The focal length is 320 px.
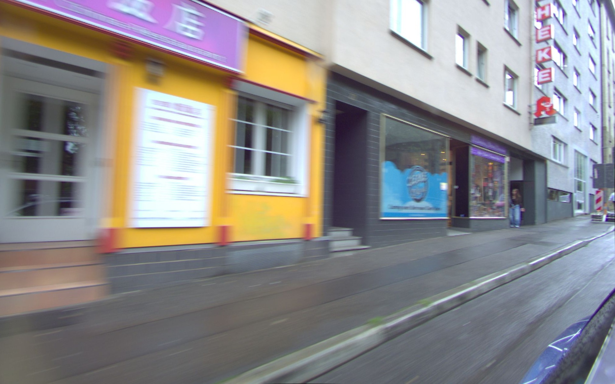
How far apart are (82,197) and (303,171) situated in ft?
11.5

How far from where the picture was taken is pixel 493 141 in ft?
37.5

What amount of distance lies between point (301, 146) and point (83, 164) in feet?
11.4

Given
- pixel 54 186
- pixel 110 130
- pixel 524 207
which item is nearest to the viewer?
pixel 110 130

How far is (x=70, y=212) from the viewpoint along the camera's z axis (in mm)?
4569

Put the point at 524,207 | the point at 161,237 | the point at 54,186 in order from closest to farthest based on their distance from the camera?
1. the point at 161,237
2. the point at 54,186
3. the point at 524,207

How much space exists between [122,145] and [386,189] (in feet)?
17.7

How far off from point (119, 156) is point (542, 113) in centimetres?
1548

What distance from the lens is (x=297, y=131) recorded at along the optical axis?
19.9ft

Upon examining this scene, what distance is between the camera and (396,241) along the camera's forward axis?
7513mm

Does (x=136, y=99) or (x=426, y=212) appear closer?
(x=136, y=99)

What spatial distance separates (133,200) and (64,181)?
4.65ft

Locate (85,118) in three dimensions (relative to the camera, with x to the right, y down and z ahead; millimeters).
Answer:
(-3233, -1002, 4717)

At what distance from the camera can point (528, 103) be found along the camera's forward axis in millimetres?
13247

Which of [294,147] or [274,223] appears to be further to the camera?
[294,147]

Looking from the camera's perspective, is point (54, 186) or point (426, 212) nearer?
point (54, 186)

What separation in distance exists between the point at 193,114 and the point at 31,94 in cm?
221

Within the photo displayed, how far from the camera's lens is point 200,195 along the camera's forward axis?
4.50m

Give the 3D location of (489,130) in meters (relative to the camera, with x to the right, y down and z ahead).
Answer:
(6.29, -1.89, 10.75)

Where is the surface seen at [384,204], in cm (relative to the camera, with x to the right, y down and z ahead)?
(186, 36, 730)

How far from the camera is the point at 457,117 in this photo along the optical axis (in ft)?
30.8

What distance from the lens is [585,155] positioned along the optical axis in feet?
73.6

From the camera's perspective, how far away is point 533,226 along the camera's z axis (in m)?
13.8
